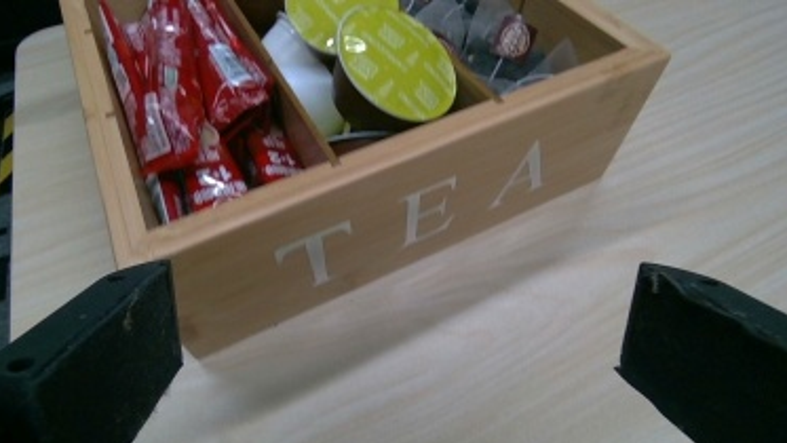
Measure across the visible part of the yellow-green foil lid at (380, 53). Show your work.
Physical size ~ 5.3 cm
Opposite edges: (340, 26), (452, 101)
Size in pixels = sqrt((452 - 340)**2 + (101 - 26)**2) = 135 px
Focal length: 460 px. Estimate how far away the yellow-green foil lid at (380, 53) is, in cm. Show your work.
Depth = focal length * physical size / size in pixels = 460 * 5.3 / 135 = 18.1 cm
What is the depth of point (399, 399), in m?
0.186
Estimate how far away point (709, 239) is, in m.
0.223
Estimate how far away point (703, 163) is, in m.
0.251
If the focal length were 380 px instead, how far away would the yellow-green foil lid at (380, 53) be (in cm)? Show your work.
Depth = focal length * physical size / size in pixels = 380 * 5.3 / 135 = 14.9 cm
